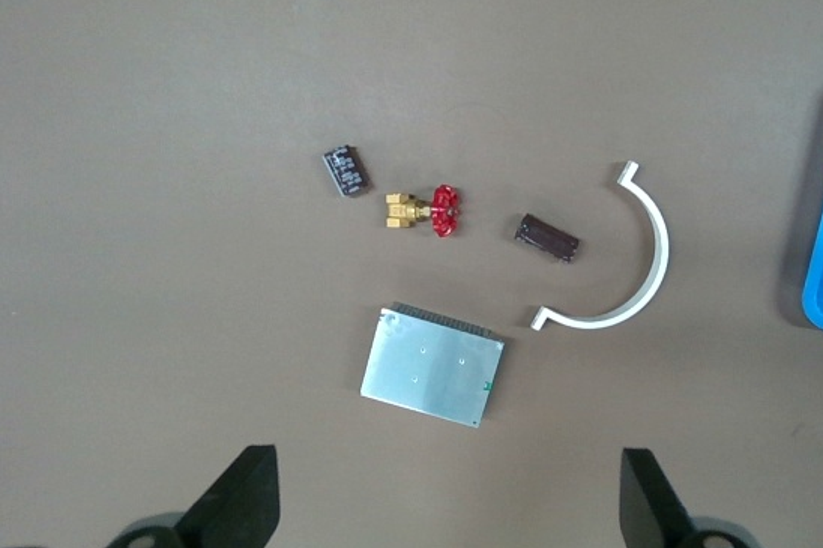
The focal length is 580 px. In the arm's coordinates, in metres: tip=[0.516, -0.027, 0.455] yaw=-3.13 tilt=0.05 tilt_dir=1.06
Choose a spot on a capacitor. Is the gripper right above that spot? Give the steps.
Capacitor: pixel (548, 237)
Going straight down, the gripper lands at: (486, 262)
Error right in the image ≈ 0.064 m
Error up in the image ≈ 0.028 m
Image right, in the arm's axes = (cos(yaw), sin(yaw)) = (cos(-3.13), sin(-3.13)) = (-1.000, -0.012)
Image up, in the arm's axes = (-sin(yaw), cos(yaw)) = (0.012, -1.000)
Move = error right * image right + error up * image up = 0.064 * (-1.000, -0.012) + 0.028 * (0.012, -1.000) = (-0.064, -0.029) m
Target = tip + move = (0.516, -0.027) + (-0.064, -0.029) = (0.452, -0.056) m
Length of the move = sqrt((-0.064)^2 + (-0.029)^2) = 0.070 m
Lined up (within 0.02 m)? 0.070 >= 0.02, so no
